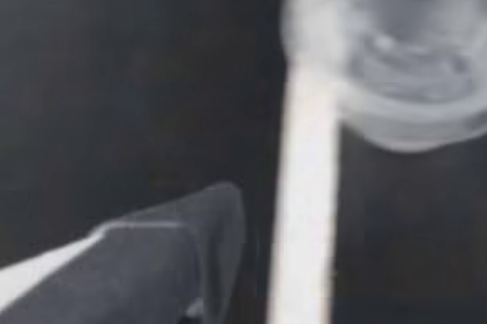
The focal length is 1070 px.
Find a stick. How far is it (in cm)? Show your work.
Position in the image: (301, 264)
Endpoints: (269, 296), (329, 301)
Apparent size = sqrt((329 - 269)^2 + (301 - 296)^2) = 60 px
True size: about 1.1 cm
Depth = focal length * true size / apparent size = 1070 * 1.1 / 60 = 19.6 cm
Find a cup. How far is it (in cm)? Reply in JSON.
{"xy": [424, 22], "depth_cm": 18.4}
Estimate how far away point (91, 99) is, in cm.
21.1
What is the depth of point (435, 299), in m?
0.201
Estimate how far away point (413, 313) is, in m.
0.200
